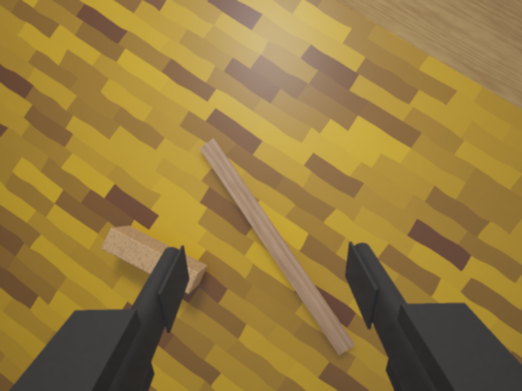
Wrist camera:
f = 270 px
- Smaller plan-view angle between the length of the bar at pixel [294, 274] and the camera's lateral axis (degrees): 56
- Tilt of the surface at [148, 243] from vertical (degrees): 1
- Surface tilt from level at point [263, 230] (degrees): 0
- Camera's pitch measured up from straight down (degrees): 5
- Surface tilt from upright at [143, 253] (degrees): 90
